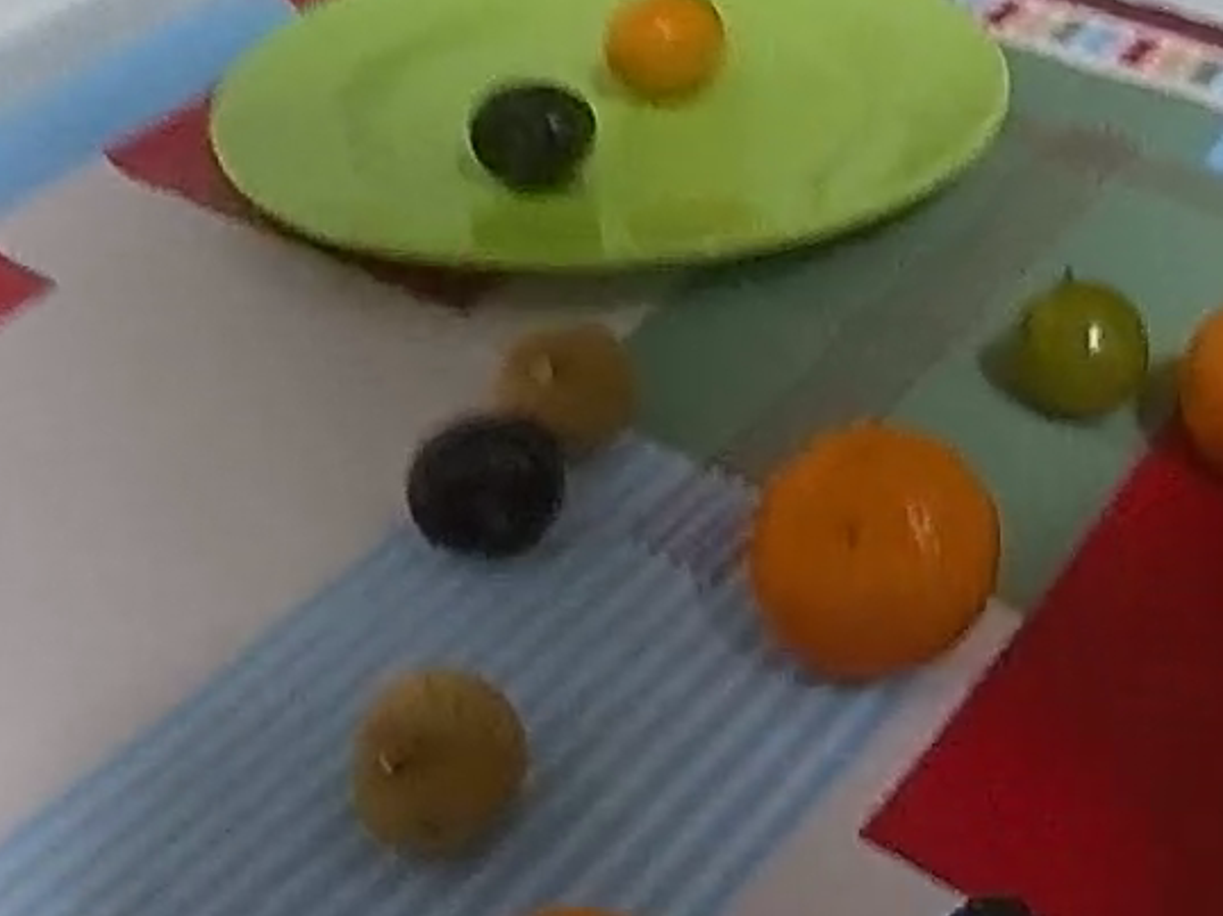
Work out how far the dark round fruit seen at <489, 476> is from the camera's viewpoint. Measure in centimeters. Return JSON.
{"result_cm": 24.6}
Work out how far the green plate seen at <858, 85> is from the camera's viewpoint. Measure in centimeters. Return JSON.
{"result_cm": 36.7}
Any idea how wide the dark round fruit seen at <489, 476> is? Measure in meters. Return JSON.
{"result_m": 0.028}
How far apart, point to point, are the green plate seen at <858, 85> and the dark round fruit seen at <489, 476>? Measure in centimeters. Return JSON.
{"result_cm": 20.0}
